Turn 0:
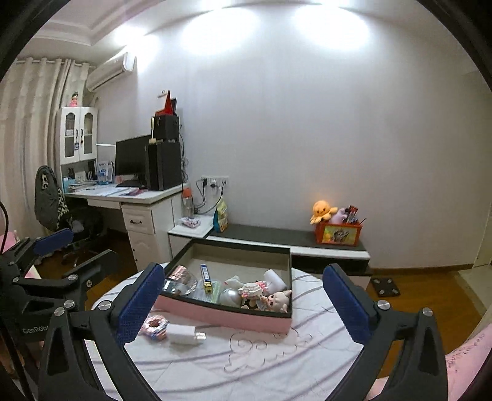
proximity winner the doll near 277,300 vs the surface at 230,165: doll near 277,300
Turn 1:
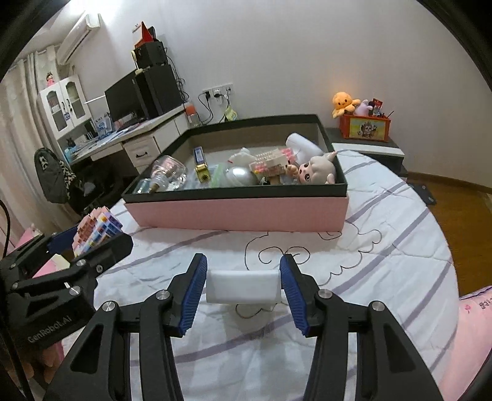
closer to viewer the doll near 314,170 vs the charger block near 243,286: charger block
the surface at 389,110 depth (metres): 0.88
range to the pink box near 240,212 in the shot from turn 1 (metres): 0.19
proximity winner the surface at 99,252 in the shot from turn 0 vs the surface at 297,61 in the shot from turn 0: surface at 297,61 in the shot from turn 0
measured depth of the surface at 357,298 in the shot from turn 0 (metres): 0.07
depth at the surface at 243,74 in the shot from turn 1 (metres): 1.05
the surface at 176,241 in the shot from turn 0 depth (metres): 1.33
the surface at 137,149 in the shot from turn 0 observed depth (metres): 1.46
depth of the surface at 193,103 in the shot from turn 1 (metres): 1.27
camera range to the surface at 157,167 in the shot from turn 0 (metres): 1.26
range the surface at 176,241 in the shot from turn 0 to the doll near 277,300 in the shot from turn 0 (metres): 1.17
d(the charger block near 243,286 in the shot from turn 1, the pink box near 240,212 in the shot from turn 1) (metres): 0.09
